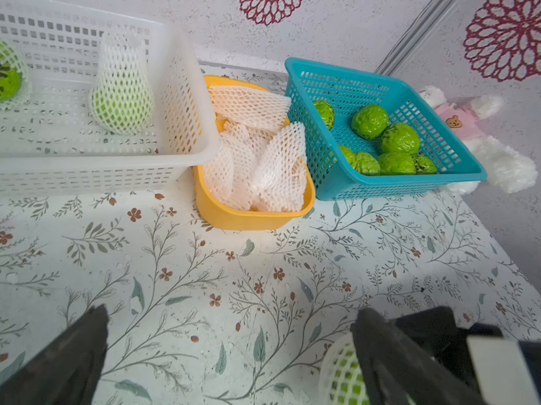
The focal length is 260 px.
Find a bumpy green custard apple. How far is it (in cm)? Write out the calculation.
Position in the image: (371, 118)
Endpoints: (359, 110), (381, 132)
Size in pixels = √((381 − 359)² + (132 − 110)²) = 31 px
Real size ≈ 6.5 cm
Depth = focal length × real size / size in pixels = 260 × 6.5 / 31 = 54.5 cm
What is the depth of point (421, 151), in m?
0.554
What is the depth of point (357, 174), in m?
0.342
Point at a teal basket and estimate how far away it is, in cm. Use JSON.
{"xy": [350, 89], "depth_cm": 55.8}
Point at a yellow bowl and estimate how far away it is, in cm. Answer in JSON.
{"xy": [228, 219], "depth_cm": 31.2}
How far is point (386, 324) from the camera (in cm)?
7.9
